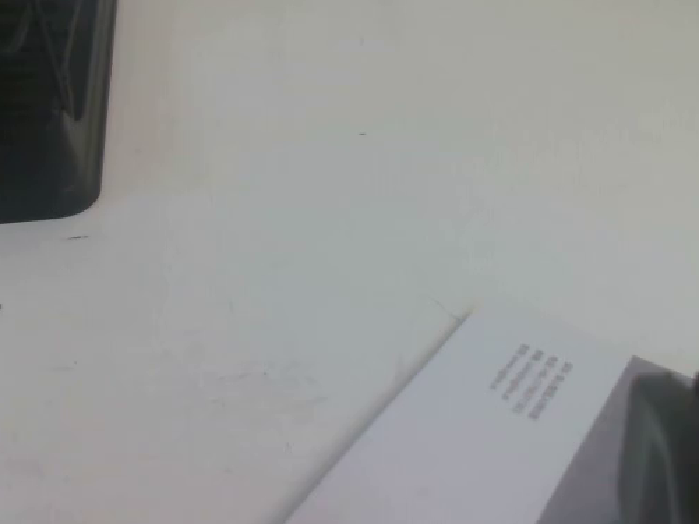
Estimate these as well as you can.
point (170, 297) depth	319 millimeters.
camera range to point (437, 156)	397 millimeters.
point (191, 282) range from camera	327 millimeters.
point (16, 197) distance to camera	351 millimeters.
